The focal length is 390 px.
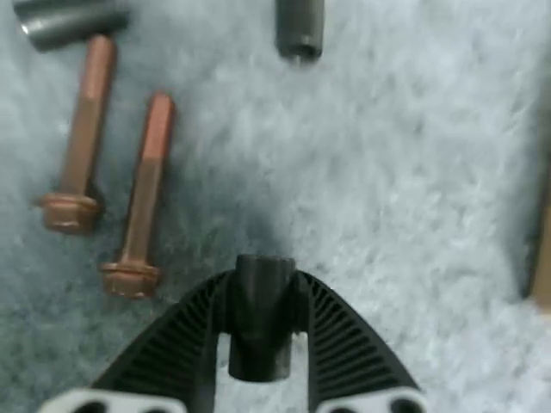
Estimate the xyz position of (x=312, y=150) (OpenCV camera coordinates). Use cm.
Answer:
(1.1, -2.3, 15.6)

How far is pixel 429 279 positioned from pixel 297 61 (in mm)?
104

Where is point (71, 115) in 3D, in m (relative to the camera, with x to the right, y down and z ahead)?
(-0.077, -0.033, 0.141)

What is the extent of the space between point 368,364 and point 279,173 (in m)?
0.083

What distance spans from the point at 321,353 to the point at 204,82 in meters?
0.112

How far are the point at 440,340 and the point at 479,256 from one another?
3.9cm

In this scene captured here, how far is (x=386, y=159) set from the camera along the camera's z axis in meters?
0.162

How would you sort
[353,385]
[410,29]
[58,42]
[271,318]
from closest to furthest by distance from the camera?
1. [353,385]
2. [271,318]
3. [58,42]
4. [410,29]

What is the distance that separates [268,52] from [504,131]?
4.47 inches

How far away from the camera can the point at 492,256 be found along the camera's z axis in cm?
16.3

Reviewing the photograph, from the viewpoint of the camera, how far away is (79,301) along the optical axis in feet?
0.418

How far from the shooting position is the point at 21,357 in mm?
121

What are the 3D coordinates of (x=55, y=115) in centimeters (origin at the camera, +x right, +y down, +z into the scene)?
(-8.2, -3.3, 14.0)

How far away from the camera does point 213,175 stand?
146 millimetres

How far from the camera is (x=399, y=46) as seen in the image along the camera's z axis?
0.582ft

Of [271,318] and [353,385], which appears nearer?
[353,385]

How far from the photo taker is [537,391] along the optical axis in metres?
0.153

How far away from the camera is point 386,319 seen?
5.78 inches

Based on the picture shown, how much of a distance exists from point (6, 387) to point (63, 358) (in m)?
0.018

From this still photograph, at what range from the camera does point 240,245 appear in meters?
0.142

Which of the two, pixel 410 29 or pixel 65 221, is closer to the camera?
pixel 65 221

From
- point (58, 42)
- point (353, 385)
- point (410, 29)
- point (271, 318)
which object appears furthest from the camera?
point (410, 29)

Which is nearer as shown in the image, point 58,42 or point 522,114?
point 58,42
